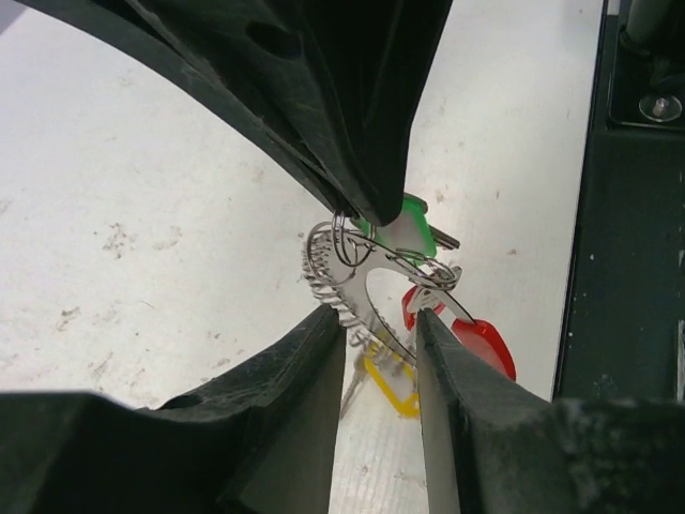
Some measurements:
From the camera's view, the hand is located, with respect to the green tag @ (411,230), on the left.
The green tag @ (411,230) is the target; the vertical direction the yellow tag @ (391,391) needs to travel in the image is up.
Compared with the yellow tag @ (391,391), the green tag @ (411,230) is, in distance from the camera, closer.
